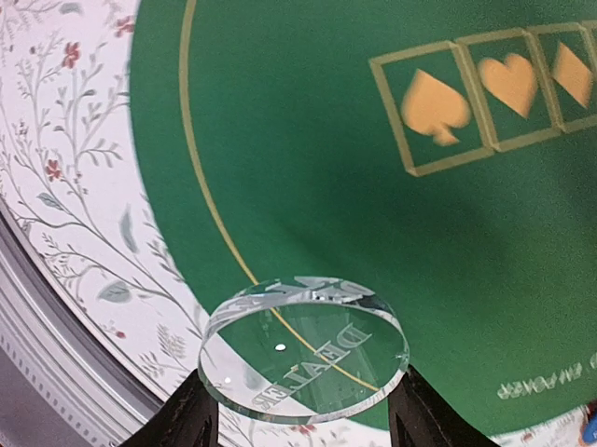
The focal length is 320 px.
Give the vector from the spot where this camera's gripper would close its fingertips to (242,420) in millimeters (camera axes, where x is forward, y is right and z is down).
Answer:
(92, -40, 83)

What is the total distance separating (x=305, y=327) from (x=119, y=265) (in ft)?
0.470

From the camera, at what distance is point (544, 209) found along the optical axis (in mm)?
131

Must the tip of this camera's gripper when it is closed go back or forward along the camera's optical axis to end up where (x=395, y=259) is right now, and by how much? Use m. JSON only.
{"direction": "forward", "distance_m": 0.054}

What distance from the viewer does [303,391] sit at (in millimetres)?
74

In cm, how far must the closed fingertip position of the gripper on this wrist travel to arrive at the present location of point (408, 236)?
8.4

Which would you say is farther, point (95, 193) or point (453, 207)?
point (95, 193)

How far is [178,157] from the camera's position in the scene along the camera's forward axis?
15.1 cm

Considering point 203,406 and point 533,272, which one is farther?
point 533,272

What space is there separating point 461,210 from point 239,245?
109 mm

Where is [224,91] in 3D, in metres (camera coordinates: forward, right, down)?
(0.141, -0.036, -0.062)

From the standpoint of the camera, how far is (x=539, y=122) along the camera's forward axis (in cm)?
12.3

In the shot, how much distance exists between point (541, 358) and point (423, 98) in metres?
0.172

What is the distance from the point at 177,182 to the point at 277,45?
8.4cm

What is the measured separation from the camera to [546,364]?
0.148m

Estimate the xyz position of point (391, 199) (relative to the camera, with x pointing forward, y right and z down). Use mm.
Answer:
(142, 42, -10)

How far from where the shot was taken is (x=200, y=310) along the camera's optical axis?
0.555ft

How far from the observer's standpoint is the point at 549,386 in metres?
0.151

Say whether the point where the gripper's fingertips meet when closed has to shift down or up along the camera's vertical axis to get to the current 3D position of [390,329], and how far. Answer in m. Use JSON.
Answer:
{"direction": "up", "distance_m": 0.022}

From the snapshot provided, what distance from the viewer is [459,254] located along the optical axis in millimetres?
142

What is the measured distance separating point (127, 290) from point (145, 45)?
0.473 ft

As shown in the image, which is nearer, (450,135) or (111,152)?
(450,135)

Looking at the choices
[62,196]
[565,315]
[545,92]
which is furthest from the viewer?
[62,196]

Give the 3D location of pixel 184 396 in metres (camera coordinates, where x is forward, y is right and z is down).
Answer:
(0.074, -0.032, 0.048)

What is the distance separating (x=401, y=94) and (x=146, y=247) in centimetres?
15.5

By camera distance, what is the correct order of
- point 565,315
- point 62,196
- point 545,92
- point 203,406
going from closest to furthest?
1. point 203,406
2. point 545,92
3. point 565,315
4. point 62,196

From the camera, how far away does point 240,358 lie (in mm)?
77
